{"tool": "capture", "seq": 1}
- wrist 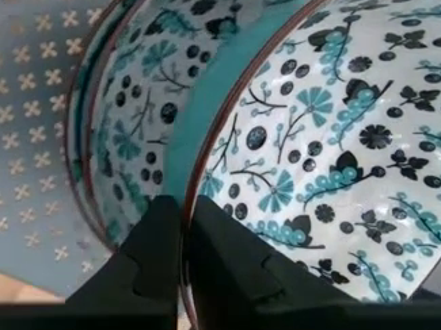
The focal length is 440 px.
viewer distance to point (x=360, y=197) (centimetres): 17.9
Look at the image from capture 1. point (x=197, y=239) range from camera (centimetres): 8.9
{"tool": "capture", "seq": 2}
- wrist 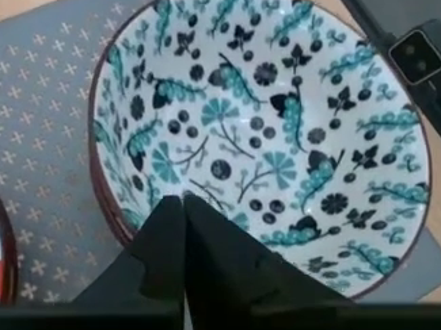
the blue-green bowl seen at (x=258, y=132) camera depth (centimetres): 20.0
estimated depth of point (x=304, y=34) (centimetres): 18.2
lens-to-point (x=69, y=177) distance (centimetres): 21.1
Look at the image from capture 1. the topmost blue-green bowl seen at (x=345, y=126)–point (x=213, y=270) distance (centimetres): 11.2
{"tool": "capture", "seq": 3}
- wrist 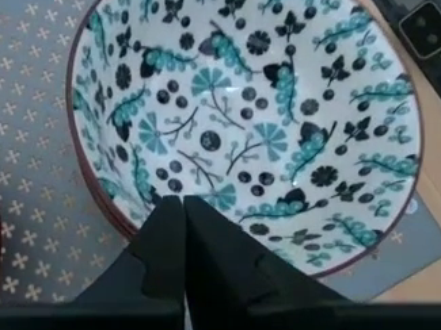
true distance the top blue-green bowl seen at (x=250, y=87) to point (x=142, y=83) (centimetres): 4.8
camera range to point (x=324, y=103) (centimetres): 18.7
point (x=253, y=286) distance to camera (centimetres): 6.6
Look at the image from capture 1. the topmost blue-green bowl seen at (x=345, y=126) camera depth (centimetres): 17.6
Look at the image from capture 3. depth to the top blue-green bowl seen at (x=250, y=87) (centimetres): 19.4
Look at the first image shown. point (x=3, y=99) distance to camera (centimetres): 16.2
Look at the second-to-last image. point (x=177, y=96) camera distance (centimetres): 18.7
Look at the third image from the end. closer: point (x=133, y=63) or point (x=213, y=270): point (x=213, y=270)
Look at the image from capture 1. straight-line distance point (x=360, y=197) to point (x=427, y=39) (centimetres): 6.1
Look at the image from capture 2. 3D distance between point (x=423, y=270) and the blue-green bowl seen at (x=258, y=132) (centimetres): 11.5
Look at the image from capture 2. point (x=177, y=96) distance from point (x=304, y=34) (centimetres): 5.7
